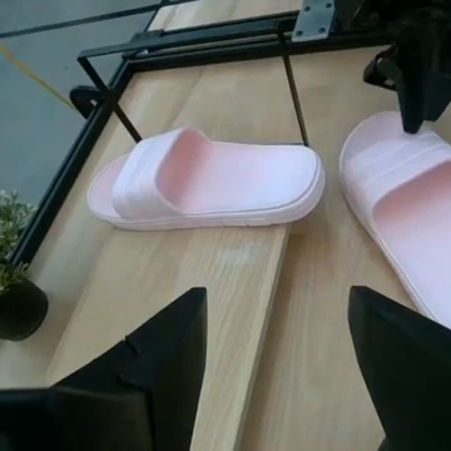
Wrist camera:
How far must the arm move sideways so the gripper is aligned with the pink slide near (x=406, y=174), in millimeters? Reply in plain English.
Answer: Roughly 131 mm to the right.
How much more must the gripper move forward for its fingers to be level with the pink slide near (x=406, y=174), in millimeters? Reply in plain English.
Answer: Around 244 mm to go.
